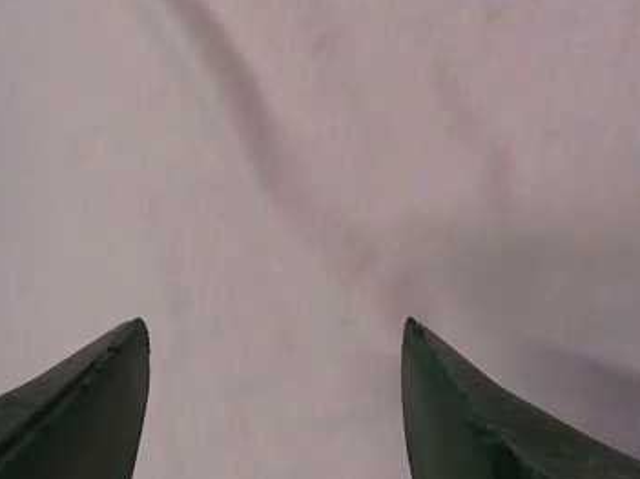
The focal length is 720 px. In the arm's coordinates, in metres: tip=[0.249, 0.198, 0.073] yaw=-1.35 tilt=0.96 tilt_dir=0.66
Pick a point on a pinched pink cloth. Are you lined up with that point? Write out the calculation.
Pinched pink cloth: pixel (272, 88)
Going straight down, the gripper lands at: (395, 310)
Gap right in the picture: about -0.040 m
Gap up in the picture: about 0.065 m
Picture right, in the arm's axes = (cos(yaw), sin(yaw)) = (cos(-1.35), sin(-1.35)) = (0.219, -0.976)
Picture up, in the arm's axes = (-sin(yaw), cos(yaw)) = (0.976, 0.219)
Move = gap right * picture right + gap up * picture up = -0.040 * (0.219, -0.976) + 0.065 * (0.976, 0.219) = (0.055, 0.053) m
Target = tip + move = (0.249, 0.198) + (0.055, 0.053) = (0.304, 0.251) m
Length of the move = sqrt(0.055^2 + 0.053^2) = 0.076 m
Lined up (within 0.02 m)? 0.076 >= 0.02, so no
